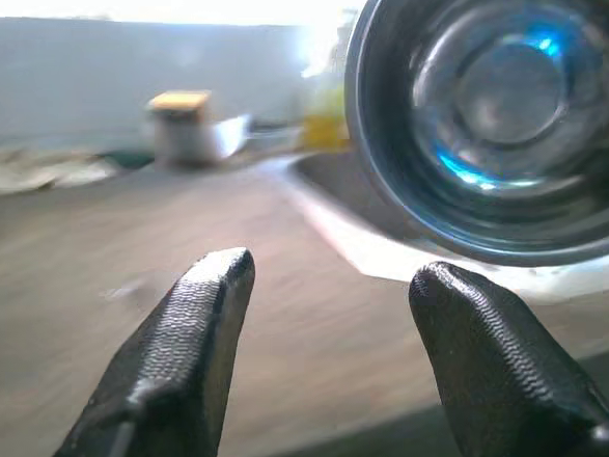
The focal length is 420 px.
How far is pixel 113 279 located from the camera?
0.852 ft

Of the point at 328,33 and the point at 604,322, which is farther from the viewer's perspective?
the point at 328,33

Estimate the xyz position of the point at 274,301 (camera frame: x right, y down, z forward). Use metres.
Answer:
(-0.016, 0.040, 0.229)

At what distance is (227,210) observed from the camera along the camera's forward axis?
1.195ft

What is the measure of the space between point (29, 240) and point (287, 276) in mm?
215

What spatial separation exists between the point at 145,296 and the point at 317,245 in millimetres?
116

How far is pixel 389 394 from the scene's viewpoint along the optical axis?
16.5cm

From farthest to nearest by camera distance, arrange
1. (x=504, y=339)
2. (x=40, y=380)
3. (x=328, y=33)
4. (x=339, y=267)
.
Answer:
(x=328, y=33) → (x=339, y=267) → (x=40, y=380) → (x=504, y=339)

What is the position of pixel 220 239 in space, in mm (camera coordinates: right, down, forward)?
(-62, 8, 309)

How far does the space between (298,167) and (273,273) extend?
24.8 cm

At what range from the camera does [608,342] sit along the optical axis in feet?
0.599

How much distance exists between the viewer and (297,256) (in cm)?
27.9

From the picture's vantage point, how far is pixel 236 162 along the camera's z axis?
1.695 ft

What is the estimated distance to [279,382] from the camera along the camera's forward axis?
0.173m

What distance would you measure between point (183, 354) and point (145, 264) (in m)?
0.232

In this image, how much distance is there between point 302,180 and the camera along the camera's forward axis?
0.438 metres

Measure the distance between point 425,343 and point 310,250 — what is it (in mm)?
188

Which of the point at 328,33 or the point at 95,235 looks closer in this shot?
the point at 95,235

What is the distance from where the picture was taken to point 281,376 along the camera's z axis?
6.94 inches

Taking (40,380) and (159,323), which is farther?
(40,380)

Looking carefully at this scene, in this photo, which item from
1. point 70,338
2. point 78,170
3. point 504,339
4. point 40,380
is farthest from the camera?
point 78,170

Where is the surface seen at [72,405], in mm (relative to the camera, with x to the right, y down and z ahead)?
(-92, 70, 167)

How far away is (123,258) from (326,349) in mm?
168
